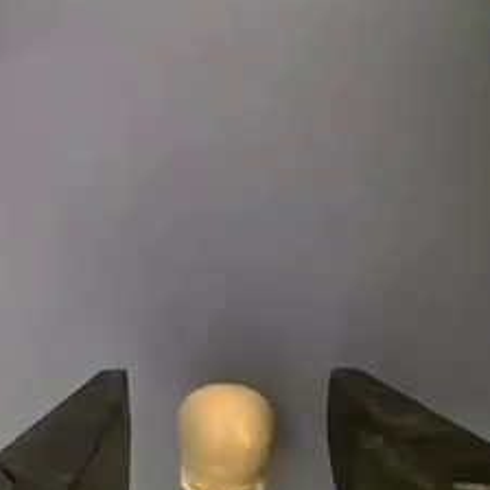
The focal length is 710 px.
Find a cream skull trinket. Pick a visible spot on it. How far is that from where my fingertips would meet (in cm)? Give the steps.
Where the fingertips would meet: at (237, 403), depth: about 10.9 cm
Cream skull trinket: at (224, 460), depth: about 10.5 cm
Ahead = object depth - fingertip depth = 10.5 - 10.9 = -0.4 cm
Right of the fingertips: about -0.2 cm
Down from the fingertips: about 0.8 cm
Distance = sqrt(ahead^2 + right^2 + down^2) = sqrt((-0.4)^2 + (-0.2)^2 + 0.8^2) = 0.9 cm
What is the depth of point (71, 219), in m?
0.113
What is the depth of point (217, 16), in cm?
10.6
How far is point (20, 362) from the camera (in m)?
0.118
